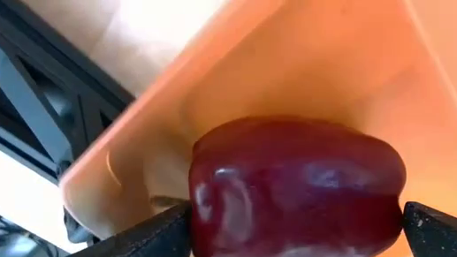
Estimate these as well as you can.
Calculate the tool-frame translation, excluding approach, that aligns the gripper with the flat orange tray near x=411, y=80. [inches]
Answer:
2.1 in to the right, 1.8 in up.
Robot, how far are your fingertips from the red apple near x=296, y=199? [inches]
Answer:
Approx. 0.7 in.
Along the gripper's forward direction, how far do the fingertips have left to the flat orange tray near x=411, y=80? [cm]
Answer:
Approx. 3.6 cm.
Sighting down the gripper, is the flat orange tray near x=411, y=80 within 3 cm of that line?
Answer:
No.
